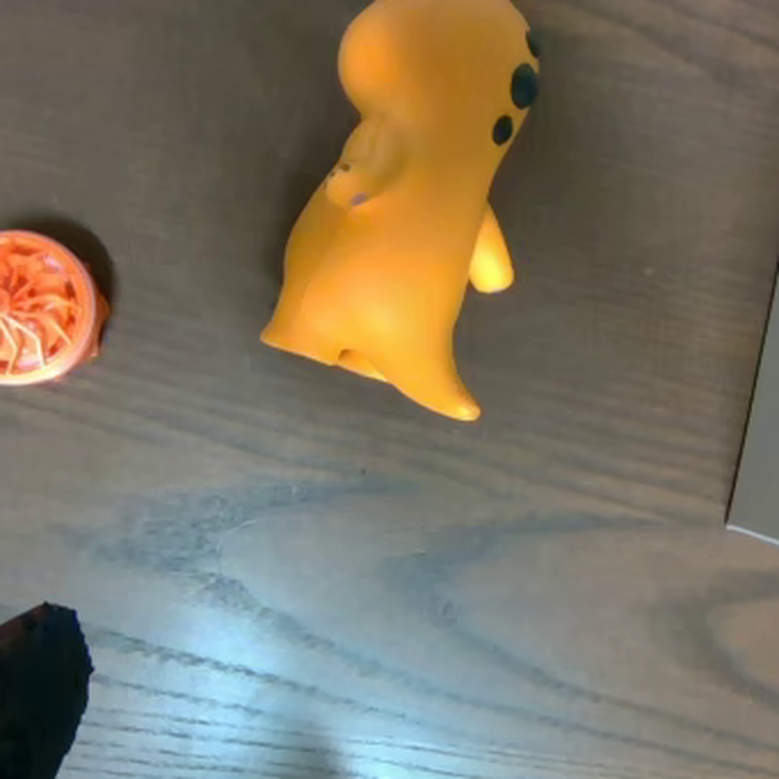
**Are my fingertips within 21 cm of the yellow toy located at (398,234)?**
yes

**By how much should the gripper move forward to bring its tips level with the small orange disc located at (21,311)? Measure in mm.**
The small orange disc located at (21,311): 159 mm.

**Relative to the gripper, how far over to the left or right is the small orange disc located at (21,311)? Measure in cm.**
13.5 cm left.

